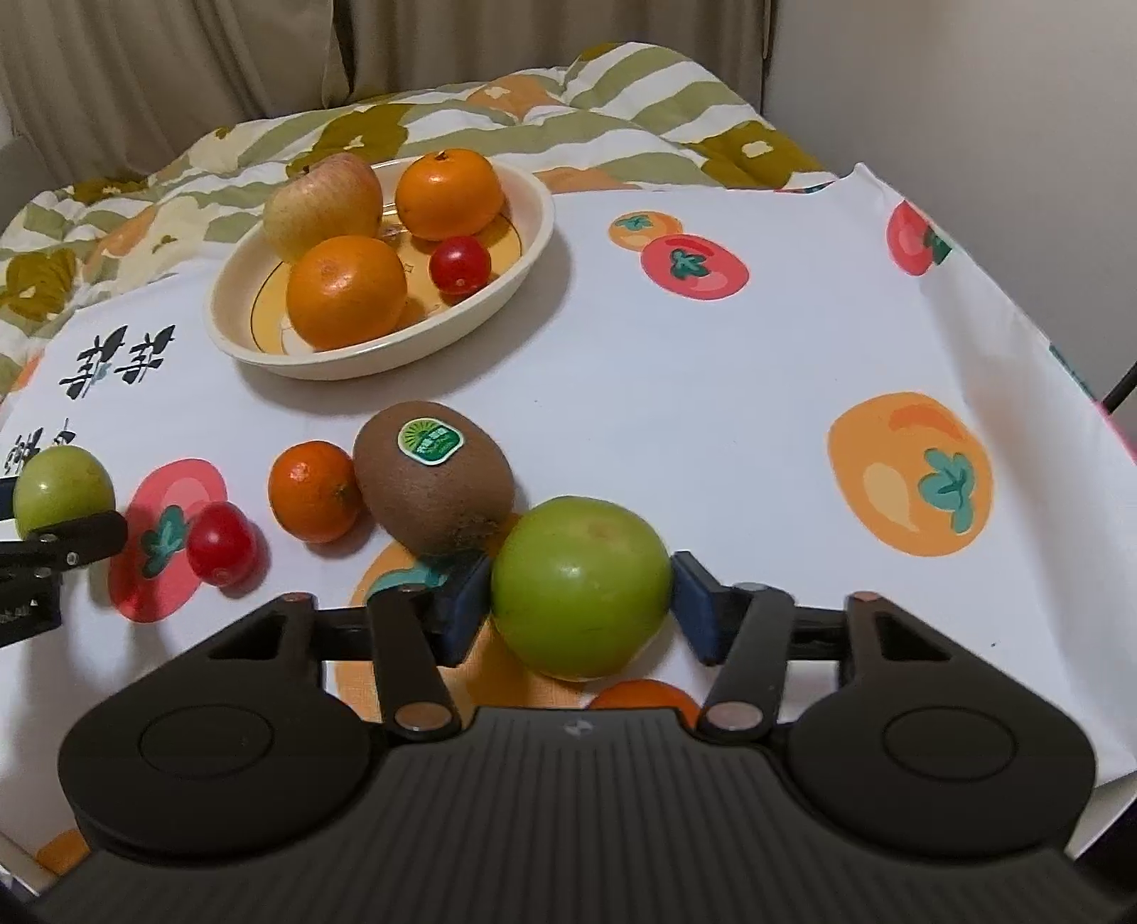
the small red tomato near (460, 261) is the destination; in depth from the camera, the apple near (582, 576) goes farther
For the small red tomato near (460, 261) versus the apple in the camera frame, the vertical direction is up.
Along the image's vertical axis, the small red tomato near (460, 261) is displaced from the kiwi in this direction: up.
Pushing the kiwi to the small red tomato near (460, 261) moves it, in depth from the camera, farther
